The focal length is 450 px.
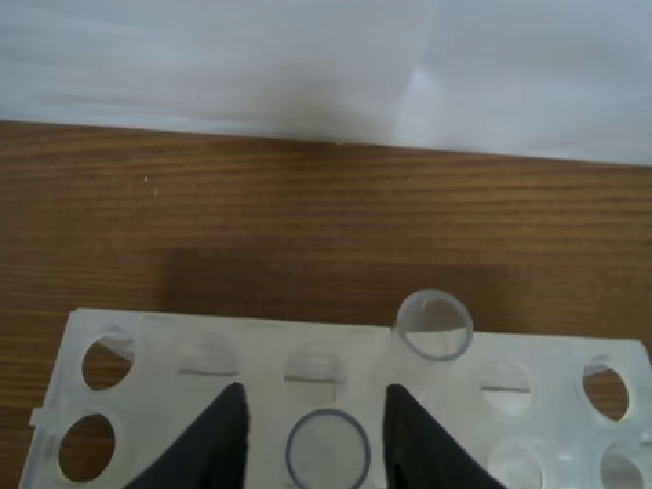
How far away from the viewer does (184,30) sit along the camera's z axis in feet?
0.710

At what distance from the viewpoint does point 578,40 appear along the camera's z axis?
0.209 meters

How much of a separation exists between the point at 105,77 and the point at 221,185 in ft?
0.286

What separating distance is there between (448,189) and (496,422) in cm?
16.6

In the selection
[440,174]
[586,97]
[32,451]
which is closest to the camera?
[32,451]

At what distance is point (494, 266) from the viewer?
0.251 metres

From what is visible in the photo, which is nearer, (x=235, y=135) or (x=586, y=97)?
(x=586, y=97)

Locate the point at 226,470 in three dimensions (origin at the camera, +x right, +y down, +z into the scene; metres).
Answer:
(-0.019, 0.044, 0.086)

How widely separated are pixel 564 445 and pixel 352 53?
18.8 cm

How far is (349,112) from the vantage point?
259 millimetres

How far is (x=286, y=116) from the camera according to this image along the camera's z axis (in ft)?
0.872

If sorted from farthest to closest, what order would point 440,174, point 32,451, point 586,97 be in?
point 440,174, point 586,97, point 32,451

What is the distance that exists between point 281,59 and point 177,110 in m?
0.079

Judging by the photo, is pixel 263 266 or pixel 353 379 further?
pixel 263 266

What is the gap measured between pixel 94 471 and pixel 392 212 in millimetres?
198

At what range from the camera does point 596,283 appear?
0.250m

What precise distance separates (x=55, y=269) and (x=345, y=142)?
18.3cm

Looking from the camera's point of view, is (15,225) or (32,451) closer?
(32,451)

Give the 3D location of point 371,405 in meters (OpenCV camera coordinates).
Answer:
(0.013, 0.047, 0.131)

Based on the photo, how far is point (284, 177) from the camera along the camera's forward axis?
27.0 centimetres

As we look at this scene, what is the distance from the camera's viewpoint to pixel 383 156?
28.0cm

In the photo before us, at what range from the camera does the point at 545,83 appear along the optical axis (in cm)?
23.2

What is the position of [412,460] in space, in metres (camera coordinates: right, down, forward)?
(0.013, 0.033, 0.069)
